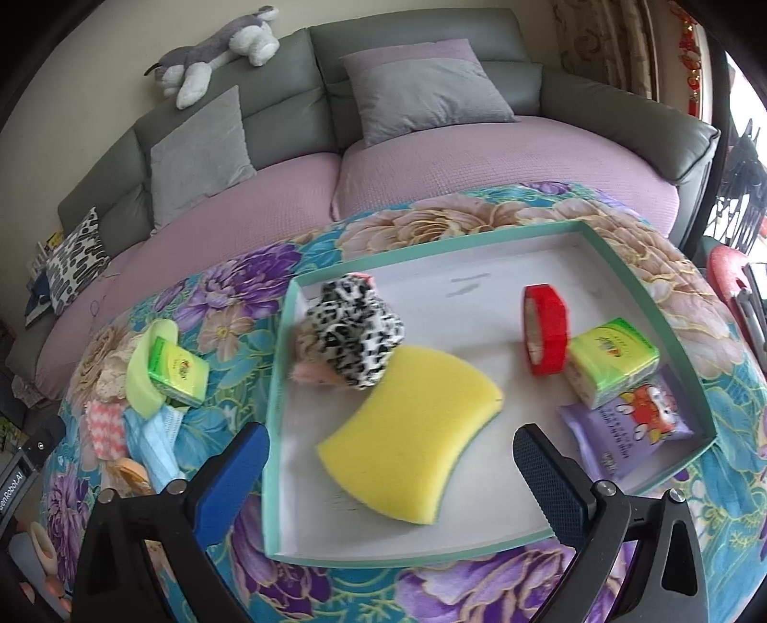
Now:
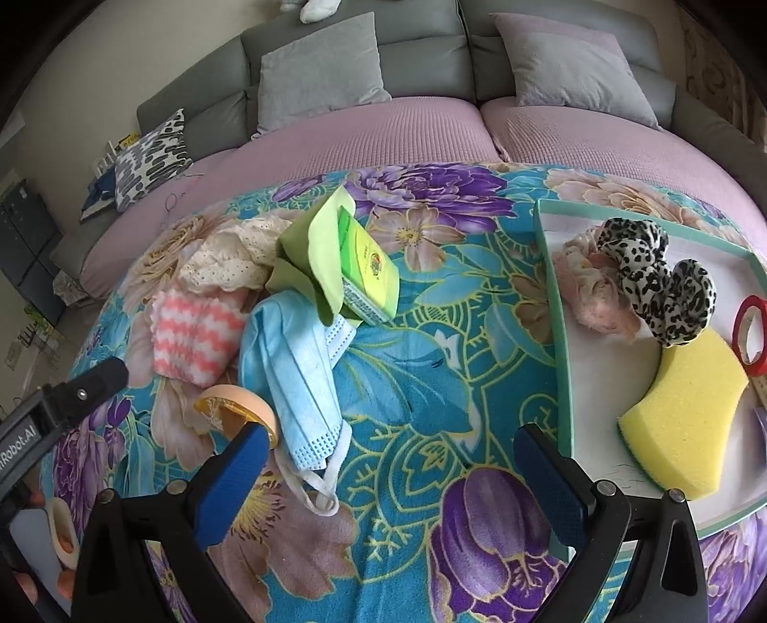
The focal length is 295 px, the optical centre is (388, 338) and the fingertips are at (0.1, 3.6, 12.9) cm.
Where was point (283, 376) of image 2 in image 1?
[144, 450]
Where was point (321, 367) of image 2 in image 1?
[160, 441]
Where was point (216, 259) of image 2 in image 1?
[114, 375]
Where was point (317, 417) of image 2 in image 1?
[163, 471]
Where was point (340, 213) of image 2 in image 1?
[153, 345]
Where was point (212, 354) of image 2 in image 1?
[120, 440]
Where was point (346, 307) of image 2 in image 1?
[175, 400]
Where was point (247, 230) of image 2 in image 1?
[126, 353]
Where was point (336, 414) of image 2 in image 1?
[174, 468]
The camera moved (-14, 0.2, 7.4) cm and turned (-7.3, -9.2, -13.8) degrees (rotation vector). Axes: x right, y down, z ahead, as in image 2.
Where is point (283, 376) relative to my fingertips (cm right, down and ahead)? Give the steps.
Same point in image 1: (144, 450)
Lens distortion: too large to triangulate
Depth ≈ 13.9 cm
Right of the camera ≈ -5.2 cm
Down from the camera ≈ 1.9 cm
From the fingertips = (right, down, depth) − fingertips = (-5.2, 1.9, 13.9) − (0.1, 3.6, 12.9) = (-5.3, -1.7, 1.0) cm
Is that point where the fingertips would close? no
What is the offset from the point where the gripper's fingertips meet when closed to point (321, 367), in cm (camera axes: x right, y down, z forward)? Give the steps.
Same point in image 1: (160, 441)
Lens distortion: too large to triangulate
Depth ≈ 14.5 cm
Right of the camera = (x − centre x) × depth / focal length = (321 − 388) × 14.5 / 295 = -3.3 cm
Down from the camera = (y − centre y) × depth / focal length = (367 − 338) × 14.5 / 295 = 1.4 cm
From the fingertips = (right, down, depth) − fingertips = (-3.3, 1.4, 14.5) − (0.1, 3.6, 12.9) = (-3.4, -2.2, 1.6) cm
Is that point where the fingertips would close? no
